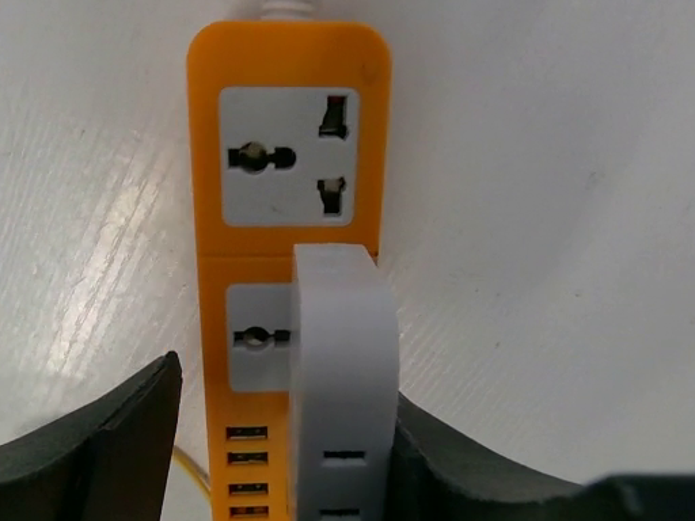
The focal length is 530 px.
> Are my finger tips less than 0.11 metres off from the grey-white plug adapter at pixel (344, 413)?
yes
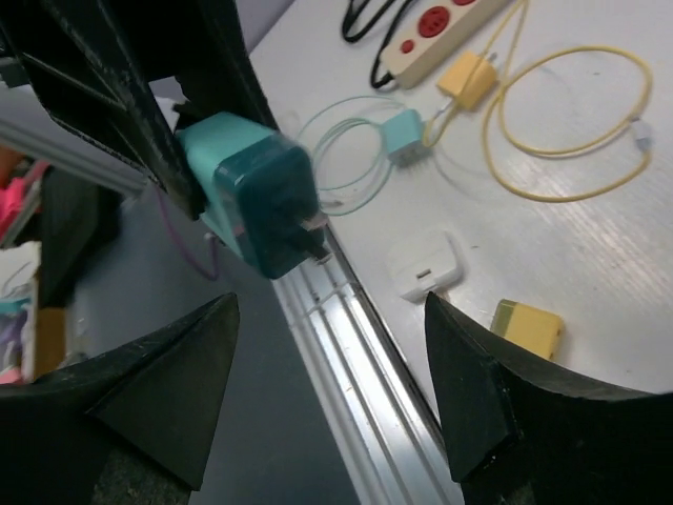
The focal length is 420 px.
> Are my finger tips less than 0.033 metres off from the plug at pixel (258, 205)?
no
